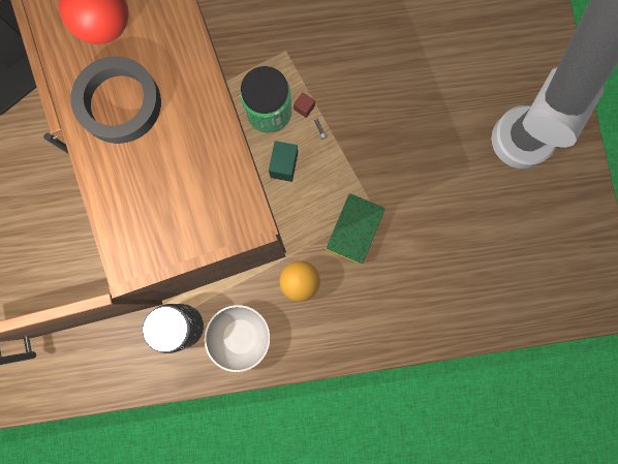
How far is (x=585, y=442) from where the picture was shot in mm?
1626

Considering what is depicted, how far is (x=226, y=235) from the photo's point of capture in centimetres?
69.1

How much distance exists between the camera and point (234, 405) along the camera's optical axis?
1642 millimetres

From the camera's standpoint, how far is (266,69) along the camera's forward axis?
0.861m

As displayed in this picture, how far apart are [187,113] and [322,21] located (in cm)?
40.0

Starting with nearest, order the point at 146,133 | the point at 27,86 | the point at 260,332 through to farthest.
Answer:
the point at 146,133 < the point at 260,332 < the point at 27,86

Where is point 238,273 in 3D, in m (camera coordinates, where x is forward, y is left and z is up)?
(0.917, 0.119, -0.070)

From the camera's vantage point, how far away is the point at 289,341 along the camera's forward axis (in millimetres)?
910

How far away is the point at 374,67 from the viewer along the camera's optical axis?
3.196 feet

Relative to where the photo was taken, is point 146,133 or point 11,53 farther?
point 11,53

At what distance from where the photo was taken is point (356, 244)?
90.7 centimetres

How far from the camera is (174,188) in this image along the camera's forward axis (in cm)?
69.9

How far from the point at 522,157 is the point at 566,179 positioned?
0.100 metres

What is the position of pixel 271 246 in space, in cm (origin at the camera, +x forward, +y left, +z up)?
(72.9, 5.0, -1.9)

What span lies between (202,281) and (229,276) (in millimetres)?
78

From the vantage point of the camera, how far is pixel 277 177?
931 millimetres

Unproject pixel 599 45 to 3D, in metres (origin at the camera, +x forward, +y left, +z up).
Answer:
(0.598, -0.320, 0.205)

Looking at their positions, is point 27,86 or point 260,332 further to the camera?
point 27,86

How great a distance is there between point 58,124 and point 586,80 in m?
0.668

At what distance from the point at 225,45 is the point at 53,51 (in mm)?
332

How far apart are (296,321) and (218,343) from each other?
13.2cm

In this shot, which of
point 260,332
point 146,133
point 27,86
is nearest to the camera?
point 146,133
